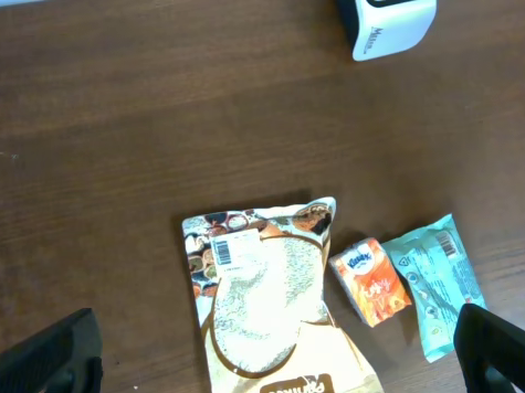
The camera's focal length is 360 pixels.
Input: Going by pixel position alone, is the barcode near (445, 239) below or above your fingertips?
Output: The barcode near (445, 239) appears above the fingertips in the photo.
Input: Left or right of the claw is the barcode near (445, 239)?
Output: Right, that's it.
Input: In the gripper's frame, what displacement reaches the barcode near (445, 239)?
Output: Move the gripper 6.6 in right, 4.8 in down and 9.3 in forward.
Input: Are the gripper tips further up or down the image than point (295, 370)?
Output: In the image, the gripper tips appear further up.
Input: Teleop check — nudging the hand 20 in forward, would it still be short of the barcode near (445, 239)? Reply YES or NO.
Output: NO
